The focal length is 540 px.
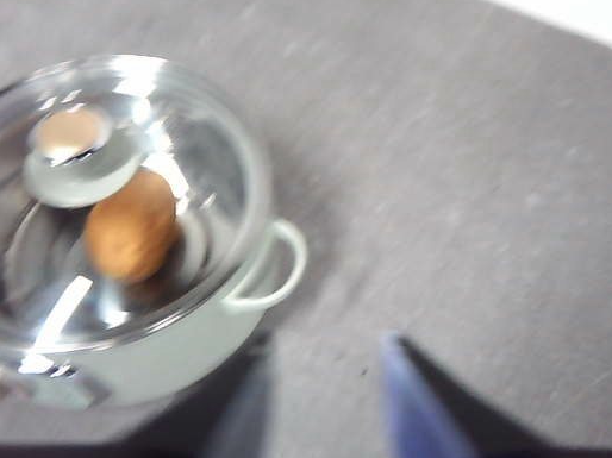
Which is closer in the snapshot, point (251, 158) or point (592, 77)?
point (251, 158)

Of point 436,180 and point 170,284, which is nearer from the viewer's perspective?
point 170,284

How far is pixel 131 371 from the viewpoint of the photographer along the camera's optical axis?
36.5 cm

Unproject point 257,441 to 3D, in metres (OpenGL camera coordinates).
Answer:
(-0.010, -0.045, -0.113)

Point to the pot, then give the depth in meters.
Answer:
(167,353), 0.366 meters

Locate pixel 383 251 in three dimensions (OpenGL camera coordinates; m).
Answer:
(0.075, -0.022, -0.515)

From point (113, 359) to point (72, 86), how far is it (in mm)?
219

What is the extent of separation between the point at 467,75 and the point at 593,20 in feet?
0.605

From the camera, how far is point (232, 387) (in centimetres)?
9.7

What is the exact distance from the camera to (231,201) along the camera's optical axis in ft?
1.402

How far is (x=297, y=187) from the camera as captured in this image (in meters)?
0.553

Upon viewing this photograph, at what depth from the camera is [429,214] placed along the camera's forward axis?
53.6cm

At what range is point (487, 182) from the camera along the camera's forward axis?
1.826 feet

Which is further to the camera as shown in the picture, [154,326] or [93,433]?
[93,433]

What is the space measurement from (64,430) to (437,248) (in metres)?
0.358

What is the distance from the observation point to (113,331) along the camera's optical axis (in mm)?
334

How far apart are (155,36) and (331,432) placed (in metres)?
0.503

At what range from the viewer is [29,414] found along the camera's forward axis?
438 millimetres
